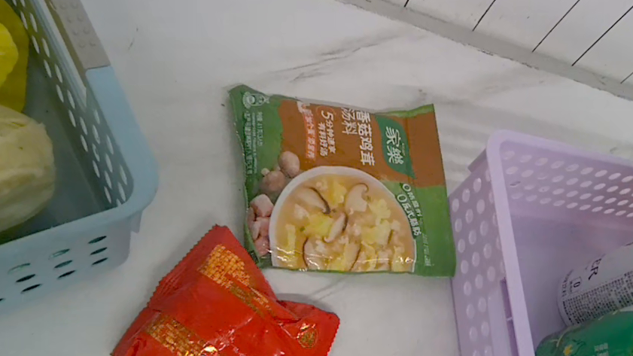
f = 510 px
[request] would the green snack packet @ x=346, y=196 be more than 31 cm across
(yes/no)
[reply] No
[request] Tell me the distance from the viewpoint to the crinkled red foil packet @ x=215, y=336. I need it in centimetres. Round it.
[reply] 26 cm
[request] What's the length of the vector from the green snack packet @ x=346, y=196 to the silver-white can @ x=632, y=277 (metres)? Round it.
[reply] 0.20 m
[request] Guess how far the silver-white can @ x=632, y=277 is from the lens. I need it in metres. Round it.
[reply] 0.34 m
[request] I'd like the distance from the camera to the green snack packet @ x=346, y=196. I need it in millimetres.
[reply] 338 mm
